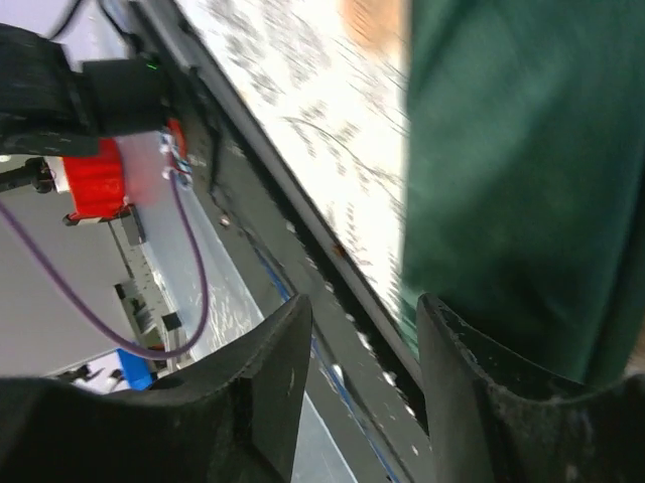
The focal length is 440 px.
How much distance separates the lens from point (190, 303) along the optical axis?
25.50 inches

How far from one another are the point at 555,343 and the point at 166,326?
0.724m

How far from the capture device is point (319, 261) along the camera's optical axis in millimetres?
278

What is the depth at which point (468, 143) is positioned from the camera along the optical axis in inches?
5.55

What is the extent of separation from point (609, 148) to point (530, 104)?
0.025 meters

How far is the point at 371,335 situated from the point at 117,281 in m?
2.373

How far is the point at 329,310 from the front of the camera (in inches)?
11.23

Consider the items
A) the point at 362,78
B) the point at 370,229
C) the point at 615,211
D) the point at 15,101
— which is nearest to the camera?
the point at 615,211

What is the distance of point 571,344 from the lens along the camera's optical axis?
0.420ft

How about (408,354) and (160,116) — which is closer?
(408,354)

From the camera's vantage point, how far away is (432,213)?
0.538 ft

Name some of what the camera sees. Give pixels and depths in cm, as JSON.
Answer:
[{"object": "narrow oblong case", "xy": [539, 151], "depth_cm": 11.9}]

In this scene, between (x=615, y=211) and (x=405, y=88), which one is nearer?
(x=615, y=211)

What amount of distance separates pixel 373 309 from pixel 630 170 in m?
0.158

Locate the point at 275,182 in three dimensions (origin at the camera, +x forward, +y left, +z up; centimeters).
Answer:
(30.1, 3.1, 4.0)

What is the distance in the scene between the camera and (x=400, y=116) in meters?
0.178

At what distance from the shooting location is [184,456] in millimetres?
56

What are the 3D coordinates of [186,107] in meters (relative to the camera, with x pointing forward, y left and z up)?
(0.373, 0.111, 0.111)
